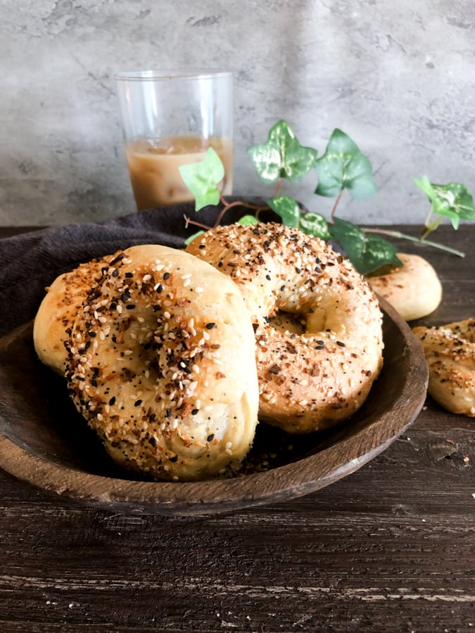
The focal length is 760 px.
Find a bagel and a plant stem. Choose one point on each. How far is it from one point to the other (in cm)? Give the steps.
Bagel: at (166, 365), depth ≈ 31.4 cm
Plant stem: at (415, 240), depth ≈ 52.1 cm
Difference across the image ≈ 16.9 cm
Depth difference = 52.1 - 31.4 = 20.7 cm
Total distance = sqrt(difference across the image^2 + depth difference^2) = sqrt(16.9^2 + 20.7^2) = 26.7 cm
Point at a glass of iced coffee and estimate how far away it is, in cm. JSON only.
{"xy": [173, 129], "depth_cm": 51.2}
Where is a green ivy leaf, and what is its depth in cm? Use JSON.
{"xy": [363, 247], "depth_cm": 45.8}
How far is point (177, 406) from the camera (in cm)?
30.6
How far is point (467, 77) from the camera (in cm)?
54.8
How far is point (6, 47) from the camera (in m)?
0.526
